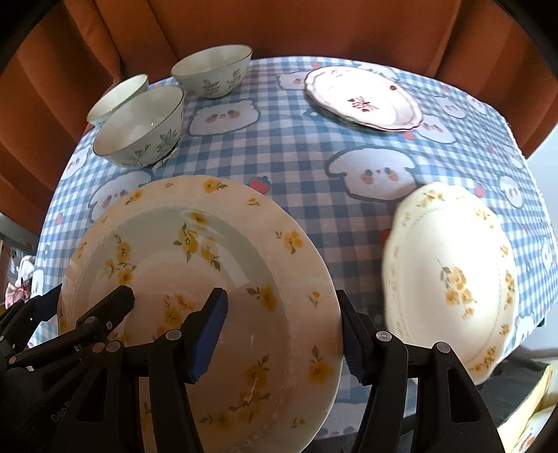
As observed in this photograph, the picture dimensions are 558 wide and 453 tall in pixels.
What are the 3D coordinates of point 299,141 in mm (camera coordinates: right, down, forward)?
(27, -115, 235)

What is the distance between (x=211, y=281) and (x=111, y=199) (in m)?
0.221

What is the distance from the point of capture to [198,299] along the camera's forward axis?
122mm

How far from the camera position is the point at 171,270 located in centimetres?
12.9

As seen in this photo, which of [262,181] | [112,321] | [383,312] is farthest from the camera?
[262,181]

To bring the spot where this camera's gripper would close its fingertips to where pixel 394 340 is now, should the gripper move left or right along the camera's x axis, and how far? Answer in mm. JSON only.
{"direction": "right", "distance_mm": 45}

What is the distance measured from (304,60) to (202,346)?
0.480 meters

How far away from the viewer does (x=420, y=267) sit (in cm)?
17.0

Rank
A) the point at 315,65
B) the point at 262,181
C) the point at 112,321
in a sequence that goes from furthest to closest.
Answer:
1. the point at 315,65
2. the point at 262,181
3. the point at 112,321

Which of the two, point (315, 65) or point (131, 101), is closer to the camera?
point (131, 101)

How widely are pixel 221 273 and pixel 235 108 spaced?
0.823 ft

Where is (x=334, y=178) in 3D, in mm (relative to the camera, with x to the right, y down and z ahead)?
(61, -63, 214)

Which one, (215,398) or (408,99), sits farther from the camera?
(408,99)

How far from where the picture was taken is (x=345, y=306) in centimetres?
9.5

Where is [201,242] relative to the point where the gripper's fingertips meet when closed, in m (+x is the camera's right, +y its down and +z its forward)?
(-0.049, -0.034, 0.001)

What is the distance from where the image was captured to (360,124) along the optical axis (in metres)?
0.243

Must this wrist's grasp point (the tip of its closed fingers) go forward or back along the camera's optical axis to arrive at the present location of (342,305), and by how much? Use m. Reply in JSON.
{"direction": "back", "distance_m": 0.033}

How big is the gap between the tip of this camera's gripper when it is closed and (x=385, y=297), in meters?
0.077

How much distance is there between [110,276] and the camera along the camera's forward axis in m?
0.124

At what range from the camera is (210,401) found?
0.102 meters

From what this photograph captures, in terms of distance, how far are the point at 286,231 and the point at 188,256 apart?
66mm

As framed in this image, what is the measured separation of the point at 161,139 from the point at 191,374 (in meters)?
0.210

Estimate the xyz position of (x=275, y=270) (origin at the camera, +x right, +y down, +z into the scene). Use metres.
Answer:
(-0.001, 0.016, 0.108)

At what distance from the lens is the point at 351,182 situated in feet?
0.697

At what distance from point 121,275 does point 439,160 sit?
1.264 ft

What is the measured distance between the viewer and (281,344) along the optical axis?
98 mm

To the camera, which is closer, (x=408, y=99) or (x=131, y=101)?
(x=131, y=101)
